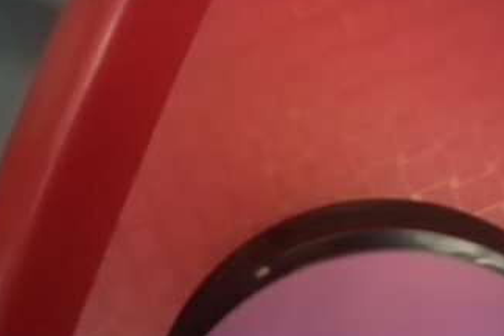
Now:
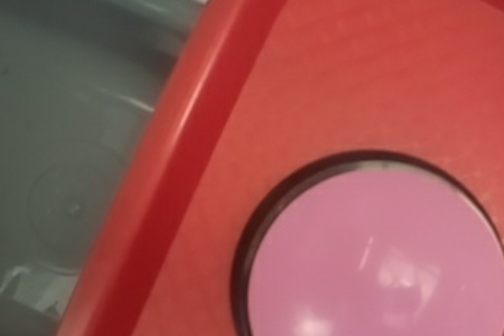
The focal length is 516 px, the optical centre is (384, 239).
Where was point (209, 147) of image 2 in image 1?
[113, 197]
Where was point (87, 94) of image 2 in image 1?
[6, 113]
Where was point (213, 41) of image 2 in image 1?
[99, 22]
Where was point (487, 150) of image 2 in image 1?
out of view
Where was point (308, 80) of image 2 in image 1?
[274, 80]
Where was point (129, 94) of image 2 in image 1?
hidden
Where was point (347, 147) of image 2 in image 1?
[340, 187]
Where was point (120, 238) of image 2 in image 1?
out of view
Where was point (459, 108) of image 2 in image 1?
out of view
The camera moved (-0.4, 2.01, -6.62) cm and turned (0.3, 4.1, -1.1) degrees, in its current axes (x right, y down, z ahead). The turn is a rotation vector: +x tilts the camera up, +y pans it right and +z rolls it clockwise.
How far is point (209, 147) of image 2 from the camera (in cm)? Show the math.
Same point in image 1: (113, 197)
Lens distortion: too large to triangulate
Estimated depth ≈ 15.9 cm
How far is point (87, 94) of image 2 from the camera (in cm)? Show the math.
Same point in image 1: (6, 113)
Lens distortion: too large to triangulate
Estimated depth ≈ 21.3 cm
